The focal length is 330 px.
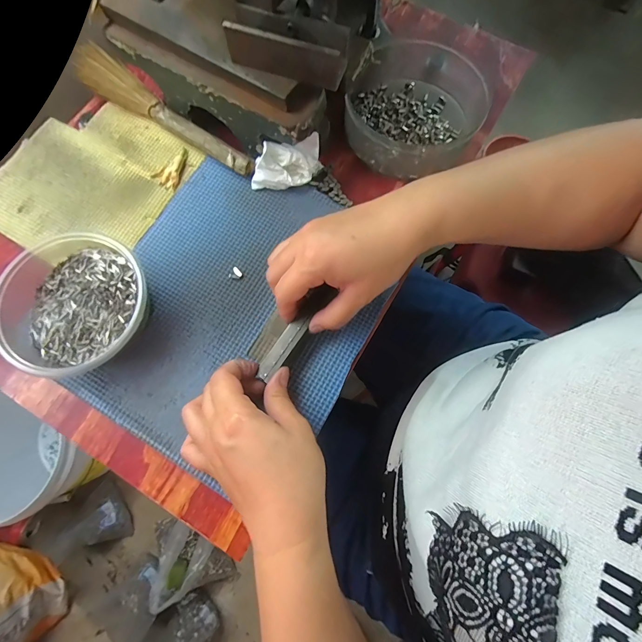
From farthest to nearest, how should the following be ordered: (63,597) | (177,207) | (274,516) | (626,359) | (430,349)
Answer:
(63,597) → (430,349) → (177,207) → (274,516) → (626,359)

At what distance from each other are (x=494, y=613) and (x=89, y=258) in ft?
1.16

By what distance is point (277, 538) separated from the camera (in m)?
0.20

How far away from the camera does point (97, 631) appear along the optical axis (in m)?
0.68

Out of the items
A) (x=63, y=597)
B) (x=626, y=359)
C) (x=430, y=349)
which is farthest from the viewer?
(x=63, y=597)

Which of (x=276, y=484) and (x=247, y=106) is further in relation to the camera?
(x=247, y=106)

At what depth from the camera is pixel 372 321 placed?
297 mm

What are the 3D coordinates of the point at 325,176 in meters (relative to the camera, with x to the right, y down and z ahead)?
(0.005, -0.146, 0.335)

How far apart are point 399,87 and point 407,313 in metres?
0.26

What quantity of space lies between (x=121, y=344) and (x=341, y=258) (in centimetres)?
18.3

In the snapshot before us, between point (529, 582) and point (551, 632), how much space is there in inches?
0.66

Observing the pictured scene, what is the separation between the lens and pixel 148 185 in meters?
0.33

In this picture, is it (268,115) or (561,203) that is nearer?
(561,203)

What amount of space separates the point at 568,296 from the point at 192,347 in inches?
25.58

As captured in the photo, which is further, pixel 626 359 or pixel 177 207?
pixel 177 207

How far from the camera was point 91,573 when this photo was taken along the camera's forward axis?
0.76m

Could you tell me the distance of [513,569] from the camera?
0.15m

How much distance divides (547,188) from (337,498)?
0.37m

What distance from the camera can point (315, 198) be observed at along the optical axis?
1.083 feet

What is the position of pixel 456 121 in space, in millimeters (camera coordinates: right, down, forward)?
(145, -215, 356)

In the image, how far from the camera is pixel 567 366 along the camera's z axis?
0.18m

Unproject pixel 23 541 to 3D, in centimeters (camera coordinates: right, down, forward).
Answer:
(-60.5, 44.8, 67.4)

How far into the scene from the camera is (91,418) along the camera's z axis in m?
0.28
